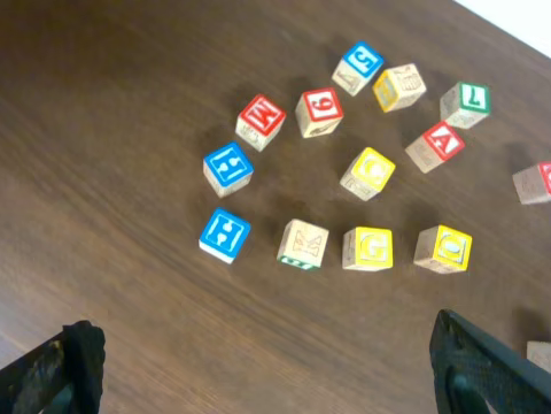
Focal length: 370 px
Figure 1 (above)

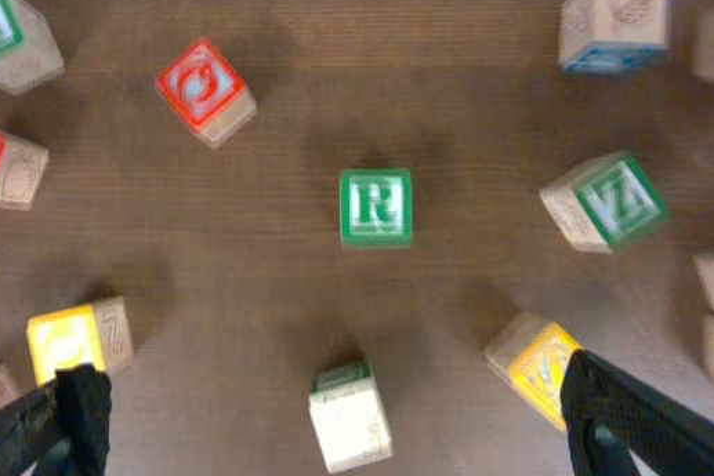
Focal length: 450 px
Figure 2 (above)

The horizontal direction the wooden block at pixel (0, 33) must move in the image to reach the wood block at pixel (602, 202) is right.
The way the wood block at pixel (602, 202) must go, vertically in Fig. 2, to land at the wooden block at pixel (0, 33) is up.
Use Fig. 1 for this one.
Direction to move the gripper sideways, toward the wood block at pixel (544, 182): right.
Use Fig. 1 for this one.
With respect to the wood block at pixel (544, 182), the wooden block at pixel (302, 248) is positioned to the left in the frame.
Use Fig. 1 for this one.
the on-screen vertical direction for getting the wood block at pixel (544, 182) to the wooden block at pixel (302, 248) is down
